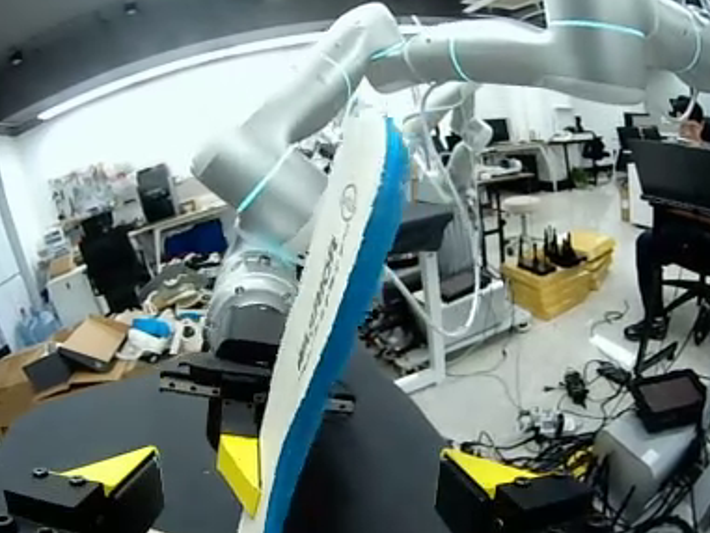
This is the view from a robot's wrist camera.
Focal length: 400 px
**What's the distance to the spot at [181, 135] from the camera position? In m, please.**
The spot at [181, 135] sits 4.212 meters from the camera.

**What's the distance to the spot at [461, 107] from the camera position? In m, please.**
The spot at [461, 107] sits 1.405 meters from the camera.

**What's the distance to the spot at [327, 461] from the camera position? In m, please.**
The spot at [327, 461] sits 0.365 meters from the camera.

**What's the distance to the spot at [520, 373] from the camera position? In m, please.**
The spot at [520, 373] sits 1.634 meters from the camera.

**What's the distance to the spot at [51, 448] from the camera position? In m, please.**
The spot at [51, 448] sits 0.422 meters from the camera.

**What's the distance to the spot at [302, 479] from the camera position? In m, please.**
The spot at [302, 479] sits 0.342 meters from the camera.

